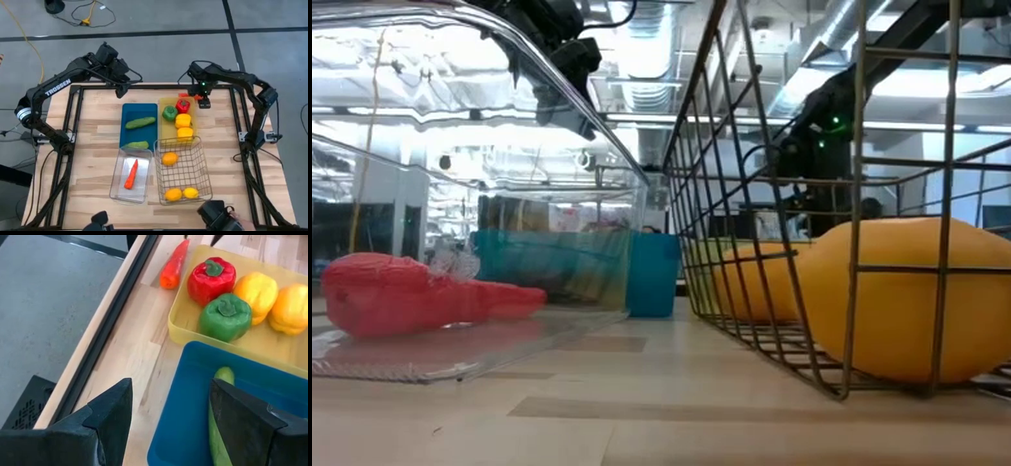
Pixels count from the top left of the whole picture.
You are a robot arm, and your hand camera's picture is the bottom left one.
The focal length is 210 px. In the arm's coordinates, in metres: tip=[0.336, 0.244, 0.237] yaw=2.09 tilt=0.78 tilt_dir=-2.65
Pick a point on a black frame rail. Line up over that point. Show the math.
Black frame rail: pixel (105, 325)
Where the gripper would land: (156, 424)
Gap right in the image ≈ -0.091 m
Gap up in the image ≈ 0.174 m
Image right, in the arm's axes = (cos(yaw), sin(yaw)) = (cos(2.09), sin(2.09)) = (-0.496, 0.868)
Image up, in the arm's axes = (-sin(yaw), cos(yaw)) = (-0.868, -0.496)
Move = gap right * image right + gap up * image up = -0.091 * (-0.496, 0.868) + 0.174 * (-0.868, -0.496) = (-0.106, -0.165) m
Goal = tip + move = (0.336, 0.244) + (-0.106, -0.165) = (0.230, 0.079) m
Length of the move = sqrt((-0.106)^2 + (-0.165)^2) = 0.196 m
Lined up already (within 0.02 m)? 0.196 >= 0.02, so no
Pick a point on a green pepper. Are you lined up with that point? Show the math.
Green pepper: pixel (226, 316)
Where the gripper would land: (156, 424)
Gap right in the image ≈ 0.108 m
Gap up in the image ≈ 0.159 m
Image right, in the arm's axes = (cos(yaw), sin(yaw)) = (cos(2.09), sin(2.09)) = (-0.496, 0.868)
Image up, in the arm's axes = (-sin(yaw), cos(yaw)) = (-0.868, -0.496)
Move = gap right * image right + gap up * image up = 0.108 * (-0.496, 0.868) + 0.159 * (-0.868, -0.496) = (-0.192, 0.015) m
Goal = tip + move = (0.336, 0.244) + (-0.192, 0.015) = (0.144, 0.259) m
Length of the move = sqrt((-0.192)^2 + 0.015^2) = 0.193 m
Lined up (within 0.02 m)? 0.193 >= 0.02, so no
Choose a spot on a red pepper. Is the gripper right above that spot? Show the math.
Red pepper: pixel (211, 278)
Where the gripper would land: (156, 424)
Gap right in the image ≈ 0.094 m
Gap up in the image ≈ 0.234 m
Image right, in the arm's axes = (cos(yaw), sin(yaw)) = (cos(2.09), sin(2.09)) = (-0.496, 0.868)
Image up, in the arm's axes = (-sin(yaw), cos(yaw)) = (-0.868, -0.496)
Move = gap right * image right + gap up * image up = 0.094 * (-0.496, 0.868) + 0.234 * (-0.868, -0.496) = (-0.250, -0.034) m
Goal = tip + move = (0.336, 0.244) + (-0.250, -0.034) = (0.086, 0.210) m
Length of the move = sqrt((-0.250)^2 + (-0.034)^2) = 0.252 m
Lined up (within 0.02 m)? 0.252 >= 0.02, so no
